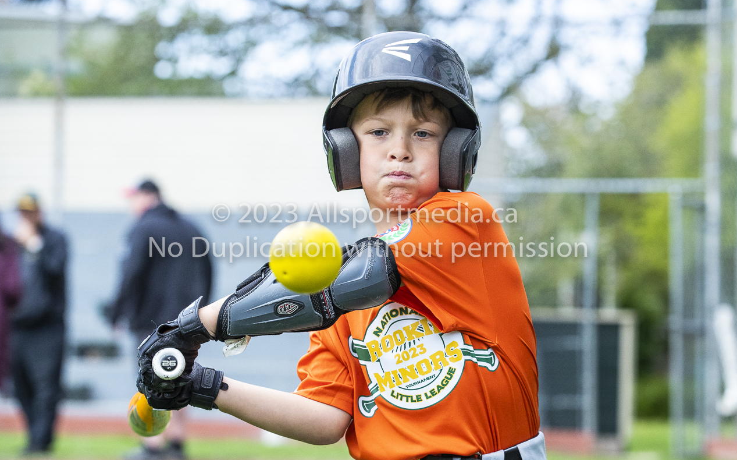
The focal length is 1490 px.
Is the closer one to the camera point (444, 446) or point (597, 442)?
point (444, 446)

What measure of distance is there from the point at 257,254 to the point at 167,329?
1401 cm

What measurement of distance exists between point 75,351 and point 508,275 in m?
14.3

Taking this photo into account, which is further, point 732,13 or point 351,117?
point 732,13

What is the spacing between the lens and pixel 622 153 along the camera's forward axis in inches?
1049

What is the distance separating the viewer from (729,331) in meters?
16.3

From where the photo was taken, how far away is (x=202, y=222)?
1839cm

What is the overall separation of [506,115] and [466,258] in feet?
44.3

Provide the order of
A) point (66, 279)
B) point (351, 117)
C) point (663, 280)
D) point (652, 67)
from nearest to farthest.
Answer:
point (351, 117) → point (66, 279) → point (652, 67) → point (663, 280)

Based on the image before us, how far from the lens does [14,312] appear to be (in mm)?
15188

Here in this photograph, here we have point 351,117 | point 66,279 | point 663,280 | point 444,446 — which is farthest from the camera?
point 663,280

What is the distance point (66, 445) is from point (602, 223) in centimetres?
2528

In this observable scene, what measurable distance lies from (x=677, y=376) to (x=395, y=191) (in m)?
14.0

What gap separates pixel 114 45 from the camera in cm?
1880

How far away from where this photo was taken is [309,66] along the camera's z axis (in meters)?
18.2

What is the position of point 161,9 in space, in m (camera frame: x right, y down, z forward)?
(-2.87, -3.05, 20.58)

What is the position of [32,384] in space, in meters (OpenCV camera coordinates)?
(-3.44, 1.58, 15.25)

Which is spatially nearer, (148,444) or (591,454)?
(148,444)

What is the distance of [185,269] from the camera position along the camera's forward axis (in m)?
13.9

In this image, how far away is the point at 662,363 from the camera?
45095mm

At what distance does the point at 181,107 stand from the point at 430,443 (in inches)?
600

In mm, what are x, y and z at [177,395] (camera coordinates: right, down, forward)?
(-493, 428, 3844)

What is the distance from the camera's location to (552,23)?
17.9 meters
